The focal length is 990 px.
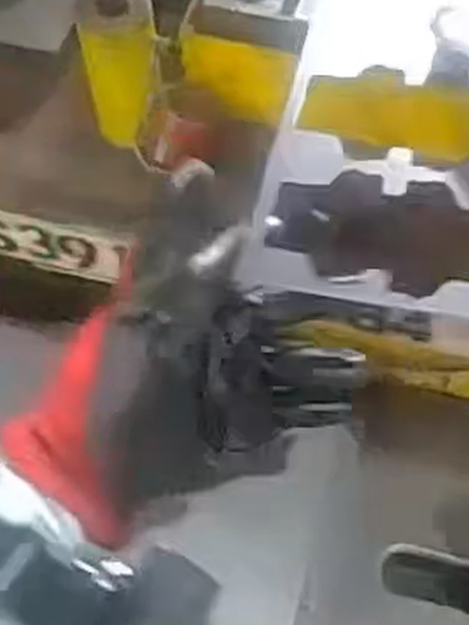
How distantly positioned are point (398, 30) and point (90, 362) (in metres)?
0.249

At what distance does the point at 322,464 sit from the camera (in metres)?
0.557

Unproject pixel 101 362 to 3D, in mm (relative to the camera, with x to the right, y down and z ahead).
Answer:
(-48, 17, 380)

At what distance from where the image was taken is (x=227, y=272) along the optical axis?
17.38 inches

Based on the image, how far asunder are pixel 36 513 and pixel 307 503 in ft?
0.701

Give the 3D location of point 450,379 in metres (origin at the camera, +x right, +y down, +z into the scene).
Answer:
(0.133, 0.041, 0.612)

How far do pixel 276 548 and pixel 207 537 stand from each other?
0.036m

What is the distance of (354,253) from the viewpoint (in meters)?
0.542

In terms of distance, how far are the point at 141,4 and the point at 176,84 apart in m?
0.065

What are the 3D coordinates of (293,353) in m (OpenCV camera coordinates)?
(0.026, 0.017, 0.430)

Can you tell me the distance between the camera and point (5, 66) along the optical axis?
1.992 ft

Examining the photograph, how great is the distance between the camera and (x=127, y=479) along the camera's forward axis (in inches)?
15.84

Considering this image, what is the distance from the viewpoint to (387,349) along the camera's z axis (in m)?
0.570

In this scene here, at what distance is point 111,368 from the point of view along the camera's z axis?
38.2cm

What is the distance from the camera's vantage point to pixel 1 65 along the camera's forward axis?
23.90 inches

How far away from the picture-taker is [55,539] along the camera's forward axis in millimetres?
370
